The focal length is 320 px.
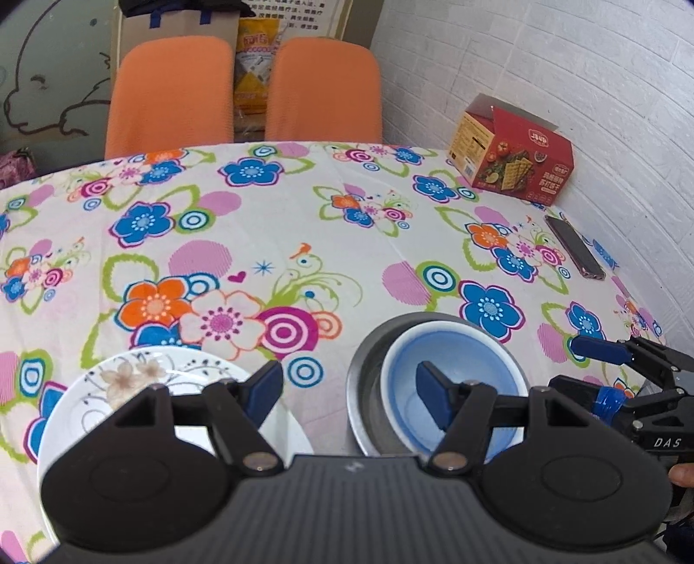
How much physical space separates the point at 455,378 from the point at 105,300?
31.1 centimetres

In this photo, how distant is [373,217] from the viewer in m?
0.393

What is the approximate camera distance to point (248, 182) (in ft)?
1.267

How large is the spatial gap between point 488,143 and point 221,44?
708 mm

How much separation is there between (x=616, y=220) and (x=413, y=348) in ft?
1.869

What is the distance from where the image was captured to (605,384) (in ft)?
0.978

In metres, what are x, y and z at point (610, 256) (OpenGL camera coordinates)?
(0.513, 0.065, -0.506)

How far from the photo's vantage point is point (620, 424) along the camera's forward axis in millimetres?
127

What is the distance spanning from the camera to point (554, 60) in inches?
19.34

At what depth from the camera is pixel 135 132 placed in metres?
0.635

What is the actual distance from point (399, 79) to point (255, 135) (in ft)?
1.867

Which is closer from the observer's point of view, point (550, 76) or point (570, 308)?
point (570, 308)

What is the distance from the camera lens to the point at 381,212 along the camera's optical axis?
40.7 centimetres

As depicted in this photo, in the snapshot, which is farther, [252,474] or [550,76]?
[550,76]

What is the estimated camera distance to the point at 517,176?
528mm

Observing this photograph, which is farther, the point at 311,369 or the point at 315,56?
the point at 315,56

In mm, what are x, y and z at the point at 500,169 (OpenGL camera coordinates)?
(255, 214, -512)

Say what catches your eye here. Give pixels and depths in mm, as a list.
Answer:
- steel bowl (362,369): 201 mm
- table (304,226): 352 mm
- red cracker box (512,161): 500 mm
- blue bowl (460,369): 242 mm
- phone (573,254): 471 mm
